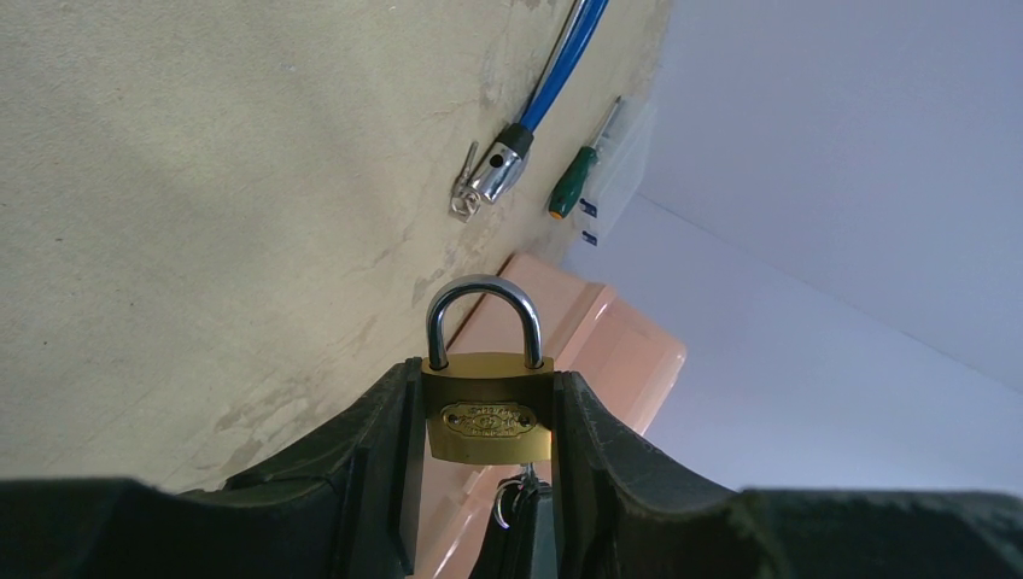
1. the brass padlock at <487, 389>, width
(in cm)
3.4cm
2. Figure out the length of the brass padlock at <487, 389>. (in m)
0.049m
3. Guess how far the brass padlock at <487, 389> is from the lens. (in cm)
13.1cm
